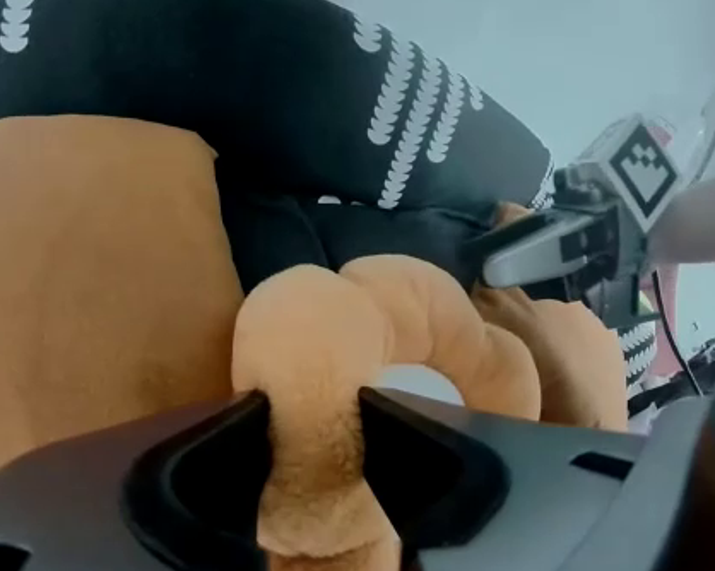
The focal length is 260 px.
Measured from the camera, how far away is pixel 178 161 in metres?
0.17

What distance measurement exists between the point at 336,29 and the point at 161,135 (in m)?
0.27

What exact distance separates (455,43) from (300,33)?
310 mm

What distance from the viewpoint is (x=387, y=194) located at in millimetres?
455

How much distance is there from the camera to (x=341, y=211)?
424mm

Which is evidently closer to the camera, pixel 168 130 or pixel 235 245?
pixel 168 130

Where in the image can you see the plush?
(313,417)

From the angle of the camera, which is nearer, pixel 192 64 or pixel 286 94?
pixel 192 64

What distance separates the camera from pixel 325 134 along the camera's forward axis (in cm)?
33.7

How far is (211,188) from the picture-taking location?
0.625 feet

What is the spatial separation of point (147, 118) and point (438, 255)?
0.50 meters

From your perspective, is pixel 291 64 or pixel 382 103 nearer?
pixel 291 64

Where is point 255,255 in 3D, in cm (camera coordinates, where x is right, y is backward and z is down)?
(-11.6, -27.7, -3.4)

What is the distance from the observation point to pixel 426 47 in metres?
0.35

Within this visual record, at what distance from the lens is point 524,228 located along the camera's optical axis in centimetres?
23.6

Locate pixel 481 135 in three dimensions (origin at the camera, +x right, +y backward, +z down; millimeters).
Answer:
(264, -470, -299)

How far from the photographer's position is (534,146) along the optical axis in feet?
1.95

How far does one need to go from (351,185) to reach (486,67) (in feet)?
1.30
